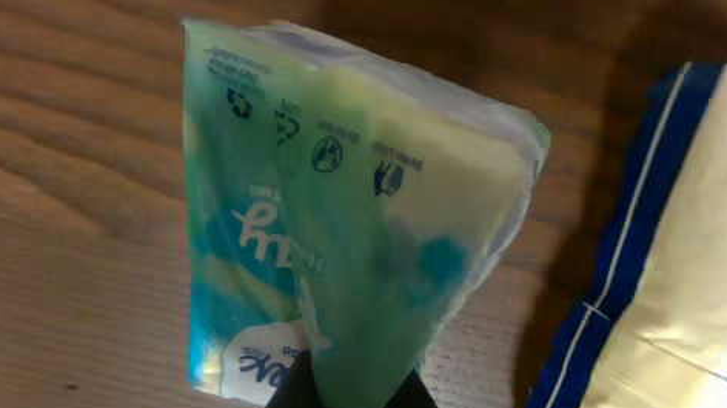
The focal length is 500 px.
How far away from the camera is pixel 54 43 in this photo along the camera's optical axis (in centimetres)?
13.4

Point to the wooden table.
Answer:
(2,234)

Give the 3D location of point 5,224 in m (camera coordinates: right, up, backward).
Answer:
(-0.109, -0.006, -0.147)

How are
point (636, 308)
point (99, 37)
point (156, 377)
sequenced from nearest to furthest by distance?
point (636, 308) < point (99, 37) < point (156, 377)

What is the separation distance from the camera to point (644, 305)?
4.41 inches

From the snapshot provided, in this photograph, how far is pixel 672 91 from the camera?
0.115 m

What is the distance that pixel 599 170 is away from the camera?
13.3 centimetres

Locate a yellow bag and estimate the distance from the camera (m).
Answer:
(724, 280), 0.102 m

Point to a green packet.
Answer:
(341, 219)

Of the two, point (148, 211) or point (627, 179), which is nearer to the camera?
point (627, 179)

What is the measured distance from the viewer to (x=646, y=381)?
110 mm

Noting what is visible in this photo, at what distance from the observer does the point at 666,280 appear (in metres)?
0.109

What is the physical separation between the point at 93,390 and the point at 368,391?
0.129 m

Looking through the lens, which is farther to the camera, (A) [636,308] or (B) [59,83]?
(B) [59,83]

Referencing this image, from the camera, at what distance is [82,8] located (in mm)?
132

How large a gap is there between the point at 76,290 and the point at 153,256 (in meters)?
0.029

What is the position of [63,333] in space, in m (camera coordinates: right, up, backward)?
(-0.095, -0.041, -0.153)

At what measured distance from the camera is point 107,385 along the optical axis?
6.16 inches

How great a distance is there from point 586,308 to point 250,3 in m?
0.115

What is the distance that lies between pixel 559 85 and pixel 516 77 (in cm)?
1.1
